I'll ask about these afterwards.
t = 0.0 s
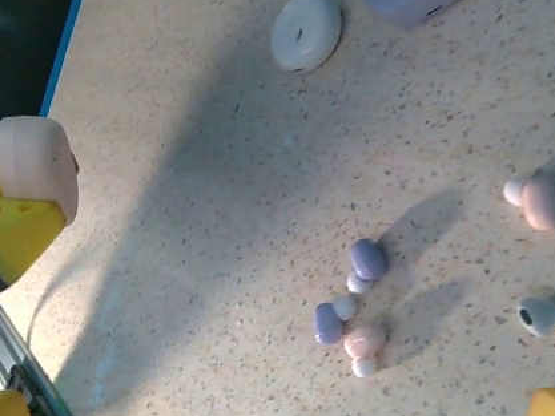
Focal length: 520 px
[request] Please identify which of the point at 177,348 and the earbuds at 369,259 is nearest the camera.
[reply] The earbuds at 369,259.
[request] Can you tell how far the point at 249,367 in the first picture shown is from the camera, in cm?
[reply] About 31.4 cm.
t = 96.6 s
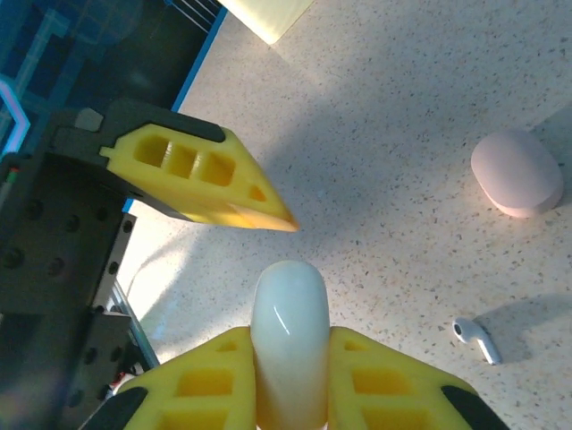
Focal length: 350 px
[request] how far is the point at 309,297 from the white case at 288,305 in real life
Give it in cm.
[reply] About 0.6 cm.
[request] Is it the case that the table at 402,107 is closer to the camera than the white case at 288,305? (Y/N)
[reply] N.
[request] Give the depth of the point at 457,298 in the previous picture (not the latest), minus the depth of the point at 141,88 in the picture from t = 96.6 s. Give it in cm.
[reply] -46.9 cm.
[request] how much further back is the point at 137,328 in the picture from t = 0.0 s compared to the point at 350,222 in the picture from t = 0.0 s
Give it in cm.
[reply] About 12.8 cm.
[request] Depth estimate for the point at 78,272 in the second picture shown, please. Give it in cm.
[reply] About 13.0 cm.
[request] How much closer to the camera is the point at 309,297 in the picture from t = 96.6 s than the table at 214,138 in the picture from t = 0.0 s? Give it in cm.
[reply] 30.3 cm.
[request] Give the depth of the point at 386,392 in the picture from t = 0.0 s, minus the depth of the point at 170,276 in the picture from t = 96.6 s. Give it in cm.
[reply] -25.6 cm.
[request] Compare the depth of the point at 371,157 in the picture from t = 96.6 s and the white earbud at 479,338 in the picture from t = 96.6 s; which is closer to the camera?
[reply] The white earbud at 479,338 in the picture from t = 96.6 s.
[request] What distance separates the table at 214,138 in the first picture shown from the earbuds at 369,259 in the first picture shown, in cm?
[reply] About 18.0 cm.
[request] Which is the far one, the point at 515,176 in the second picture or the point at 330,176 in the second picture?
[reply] The point at 330,176 in the second picture.
